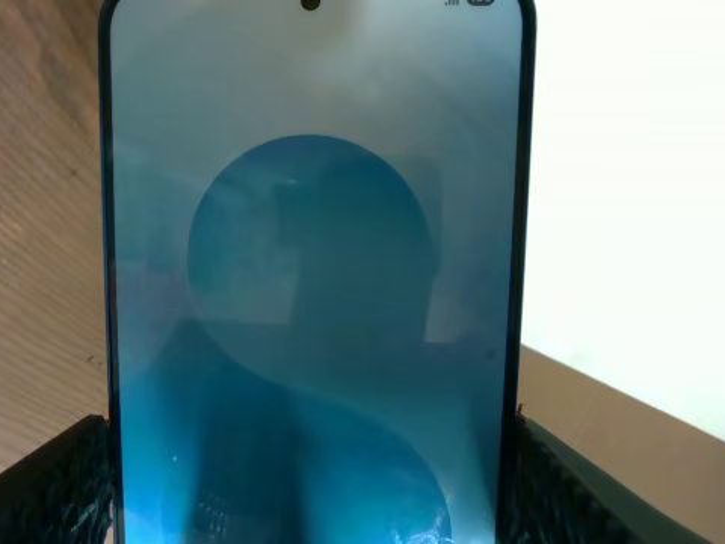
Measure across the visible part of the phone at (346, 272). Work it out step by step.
Physical size ≈ 7.3 cm
Edges: (106, 272), (521, 272)
Size in pixels = 521 − 106 = 415 px
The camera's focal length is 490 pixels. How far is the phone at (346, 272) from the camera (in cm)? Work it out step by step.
Depth = focal length × physical size ÷ size in pixels = 490 × 7.3 ÷ 415 = 8.6 cm
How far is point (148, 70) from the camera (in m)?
0.082
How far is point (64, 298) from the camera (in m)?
0.262
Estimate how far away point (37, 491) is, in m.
0.067
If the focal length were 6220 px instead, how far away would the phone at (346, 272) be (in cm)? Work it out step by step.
Depth = focal length × physical size ÷ size in pixels = 6220 × 7.3 ÷ 415 = 109.4 cm
